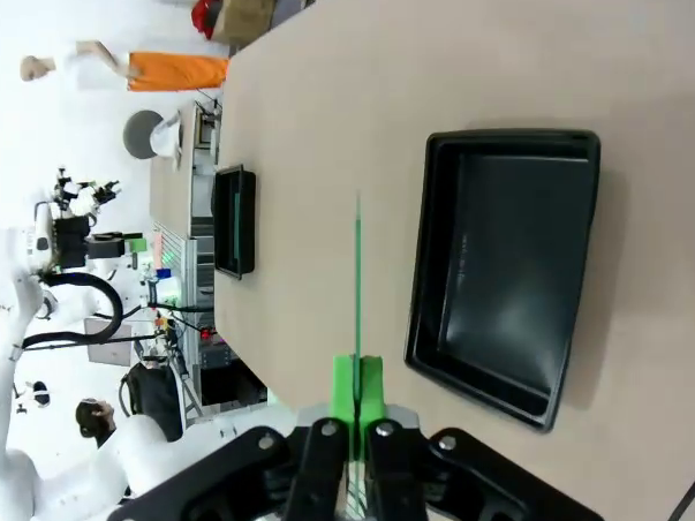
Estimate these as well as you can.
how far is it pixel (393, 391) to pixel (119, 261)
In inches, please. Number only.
98.1

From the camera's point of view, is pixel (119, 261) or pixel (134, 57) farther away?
pixel (119, 261)

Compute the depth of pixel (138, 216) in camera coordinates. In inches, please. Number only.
113.4

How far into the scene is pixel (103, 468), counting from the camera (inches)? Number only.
25.1

